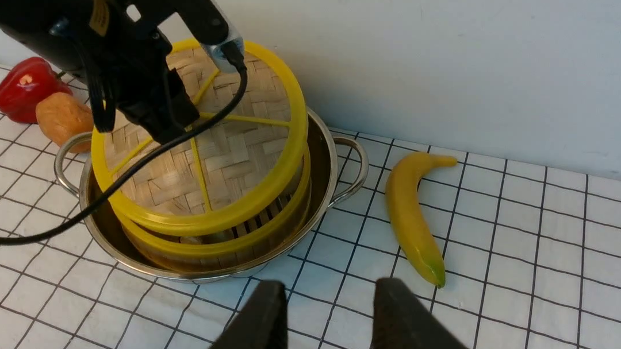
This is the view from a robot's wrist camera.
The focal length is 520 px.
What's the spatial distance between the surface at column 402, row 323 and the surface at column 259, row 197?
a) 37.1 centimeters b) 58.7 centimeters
a)
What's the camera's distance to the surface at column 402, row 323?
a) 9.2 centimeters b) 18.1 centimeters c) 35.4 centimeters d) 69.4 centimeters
a)
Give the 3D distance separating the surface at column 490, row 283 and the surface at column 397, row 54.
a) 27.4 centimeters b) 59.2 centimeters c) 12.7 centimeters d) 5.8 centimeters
a)
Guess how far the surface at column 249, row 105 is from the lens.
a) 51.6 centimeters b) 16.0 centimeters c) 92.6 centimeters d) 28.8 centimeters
a)
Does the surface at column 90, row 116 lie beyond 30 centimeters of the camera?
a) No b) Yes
b)
